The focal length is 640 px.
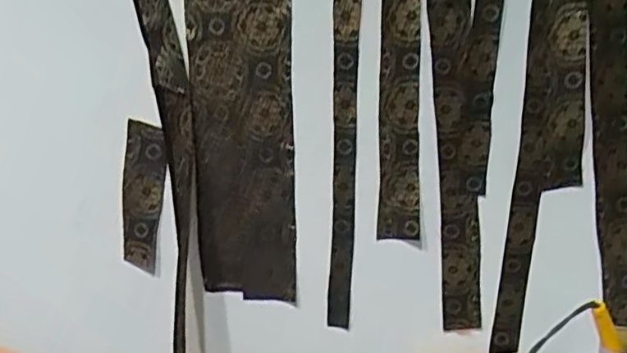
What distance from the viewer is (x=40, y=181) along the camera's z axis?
31.76 inches

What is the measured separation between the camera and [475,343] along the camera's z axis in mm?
780

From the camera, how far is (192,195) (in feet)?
2.40

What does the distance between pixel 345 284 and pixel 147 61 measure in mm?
339

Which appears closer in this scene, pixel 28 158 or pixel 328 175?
pixel 328 175

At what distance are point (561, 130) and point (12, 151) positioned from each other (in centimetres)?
66.9

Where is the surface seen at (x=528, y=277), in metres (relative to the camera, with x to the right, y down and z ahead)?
(0.256, 0.120, 0.758)

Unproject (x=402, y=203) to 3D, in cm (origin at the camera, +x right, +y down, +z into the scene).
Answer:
(10.2, 3.1, 72.9)

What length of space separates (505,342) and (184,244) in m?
0.41

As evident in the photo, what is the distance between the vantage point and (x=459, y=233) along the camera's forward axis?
0.74 meters

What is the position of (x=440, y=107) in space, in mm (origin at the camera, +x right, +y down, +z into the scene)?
(144, -79, 723)

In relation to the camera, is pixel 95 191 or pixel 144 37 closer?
pixel 144 37

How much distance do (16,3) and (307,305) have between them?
0.51 m

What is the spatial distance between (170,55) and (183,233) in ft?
0.67

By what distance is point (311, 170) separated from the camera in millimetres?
730

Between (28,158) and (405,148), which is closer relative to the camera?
(405,148)

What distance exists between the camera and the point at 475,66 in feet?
2.37

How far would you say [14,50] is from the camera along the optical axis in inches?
31.28

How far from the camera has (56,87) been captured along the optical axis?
771 mm

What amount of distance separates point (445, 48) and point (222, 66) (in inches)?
9.58

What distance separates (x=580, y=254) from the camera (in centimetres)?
73.9
